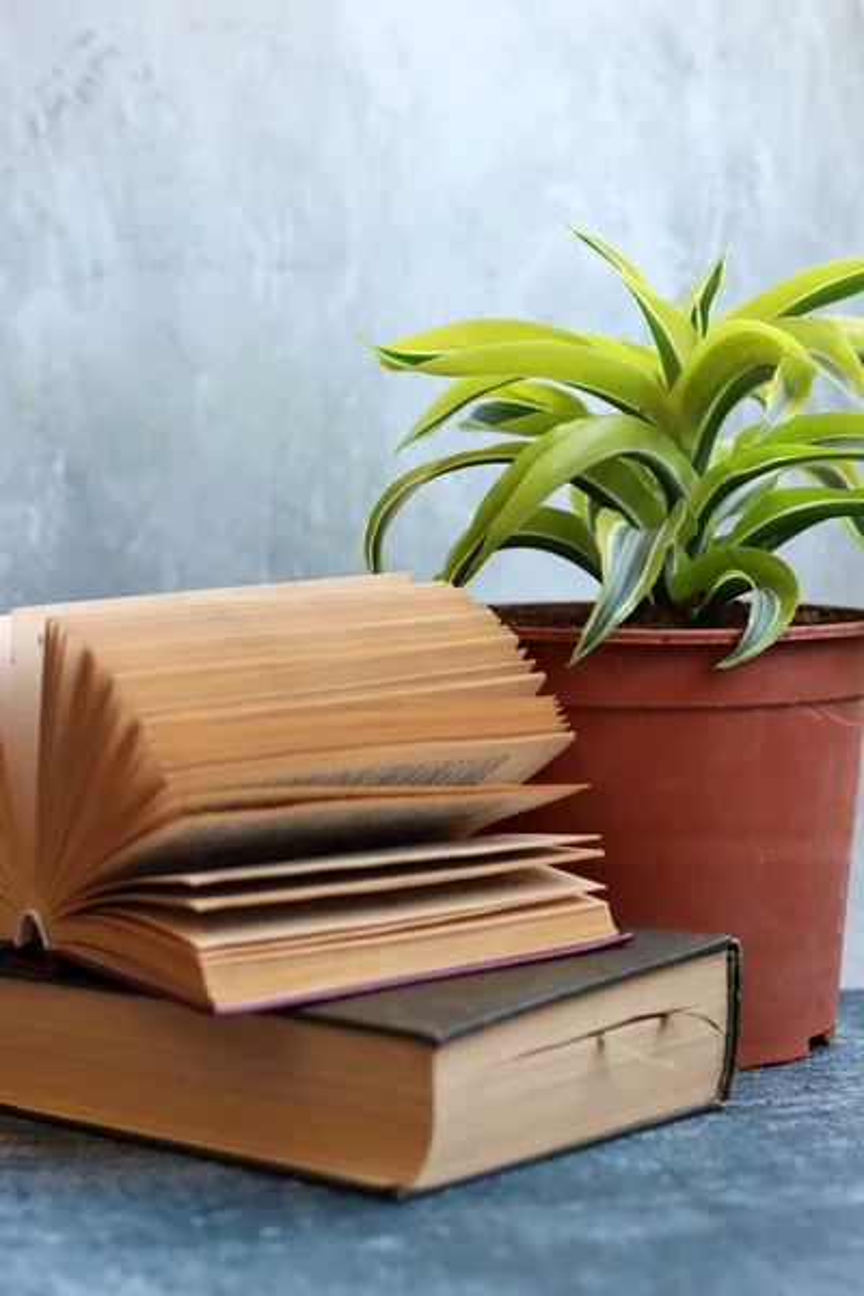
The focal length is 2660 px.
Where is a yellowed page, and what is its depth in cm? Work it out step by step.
Location: (327, 828)
Edge pixels: (81, 888), (577, 789)
Apparent size = sqrt((577 - 81)^2 + (888 - 789)^2) = 506 px
Physical size: about 14.6 cm
Depth = focal length * physical size / apparent size = 2660 * 14.6 / 506 = 76.8 cm
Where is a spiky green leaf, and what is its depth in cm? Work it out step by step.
Location: (554, 370)
Edge pixels: (374, 348), (664, 394)
Apparent size = sqrt((664 - 374)^2 + (394 - 348)^2) = 294 px
Physical size: about 9.4 cm
Depth = focal length * physical size / apparent size = 2660 * 9.4 / 294 = 85.0 cm
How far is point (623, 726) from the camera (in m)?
0.856
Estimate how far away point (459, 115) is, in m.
1.002
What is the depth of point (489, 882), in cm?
79.7
